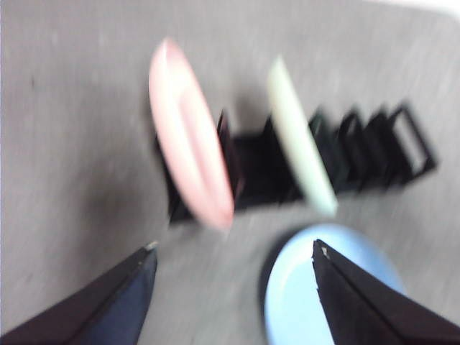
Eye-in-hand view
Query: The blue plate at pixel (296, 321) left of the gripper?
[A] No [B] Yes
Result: [A] No
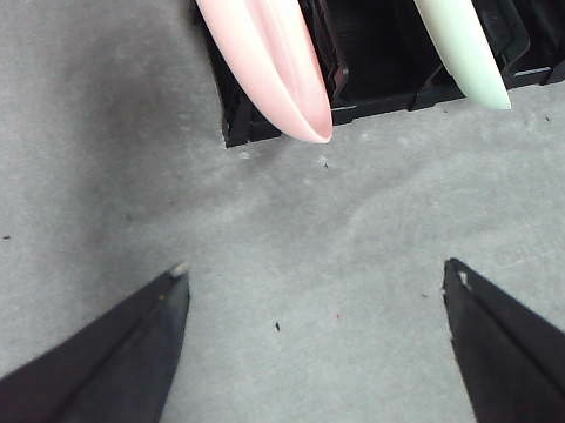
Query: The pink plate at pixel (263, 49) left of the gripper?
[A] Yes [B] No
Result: [A] Yes
